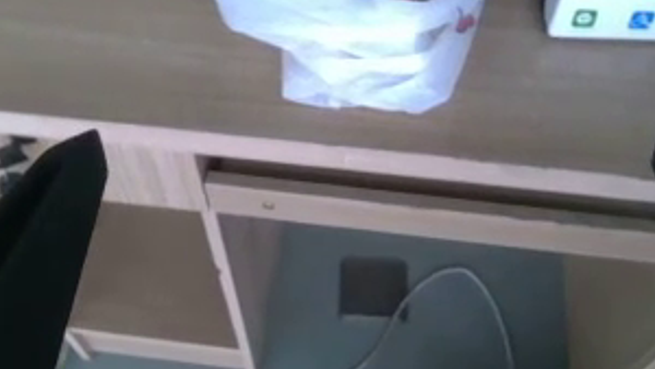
the spot at pixel (383,308) depth:
122.8 cm.
the spot at pixel (536,171) distance from viewpoint:
53.1 cm.
camera-nearest of the spot at pixel (542,243) and the spot at pixel (282,88):
The spot at pixel (282,88).
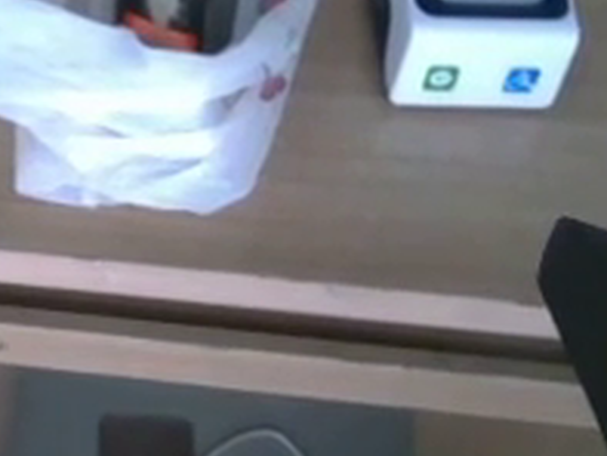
the spot at pixel (266,365) depth:
64.0 cm.
the spot at pixel (432,362) distance from viewpoint:
64.1 cm.
camera-nearest of the spot at pixel (90,195) and the spot at pixel (340,445):
The spot at pixel (90,195).
